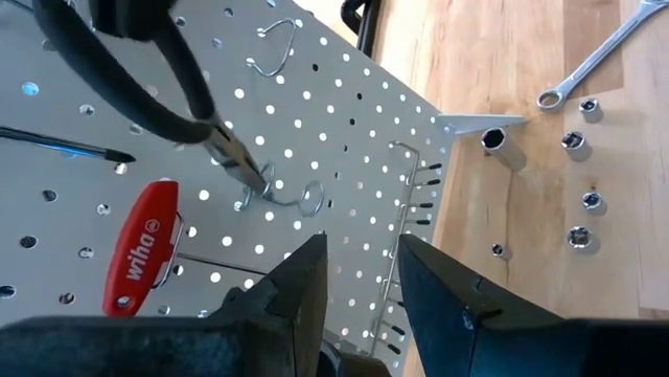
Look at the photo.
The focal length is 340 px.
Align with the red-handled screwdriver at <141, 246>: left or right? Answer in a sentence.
The lateral correction needed for the red-handled screwdriver at <141, 246> is to the left.

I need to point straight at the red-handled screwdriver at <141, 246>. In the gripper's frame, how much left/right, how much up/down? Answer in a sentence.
Aligning the claw with the red-handled screwdriver at <141, 246> in the tool frame takes 11.4 centimetres left and 3.3 centimetres down.

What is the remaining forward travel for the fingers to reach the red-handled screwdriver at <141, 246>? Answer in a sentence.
To be level with the red-handled screwdriver at <141, 246>, the gripper must still advance 6.1 centimetres.

